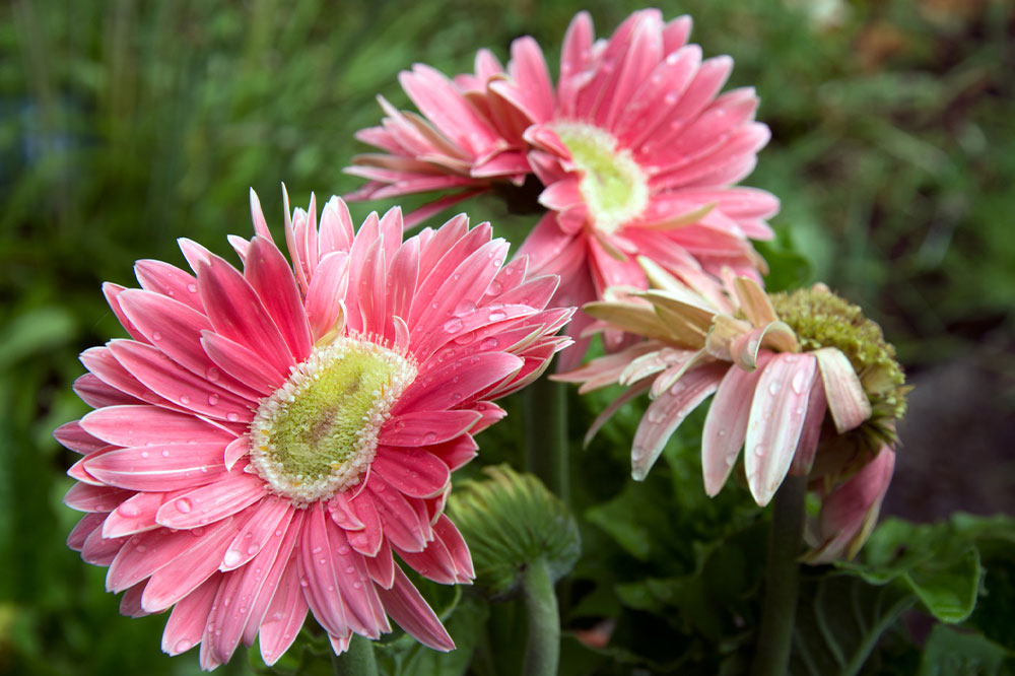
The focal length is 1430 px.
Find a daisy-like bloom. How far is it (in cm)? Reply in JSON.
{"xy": [298, 424], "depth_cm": 25.8}
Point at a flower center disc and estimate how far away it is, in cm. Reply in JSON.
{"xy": [327, 419], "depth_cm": 25.5}
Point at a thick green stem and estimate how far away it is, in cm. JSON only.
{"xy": [548, 435], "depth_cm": 31.4}
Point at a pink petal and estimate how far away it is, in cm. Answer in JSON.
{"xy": [776, 422], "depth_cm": 25.8}
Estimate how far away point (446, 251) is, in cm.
26.0
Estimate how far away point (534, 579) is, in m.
0.27
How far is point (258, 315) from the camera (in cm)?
24.8
